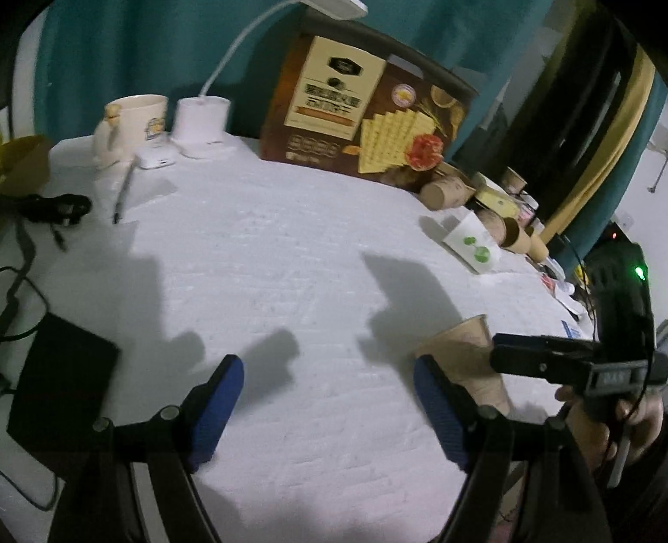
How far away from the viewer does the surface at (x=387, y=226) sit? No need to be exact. ~37 cm
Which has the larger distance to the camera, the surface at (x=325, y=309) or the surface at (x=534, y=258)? the surface at (x=534, y=258)
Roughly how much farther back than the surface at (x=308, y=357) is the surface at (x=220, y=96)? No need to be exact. ~19 cm
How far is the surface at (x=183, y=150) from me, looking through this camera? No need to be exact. ~32 cm
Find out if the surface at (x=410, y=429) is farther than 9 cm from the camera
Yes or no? yes
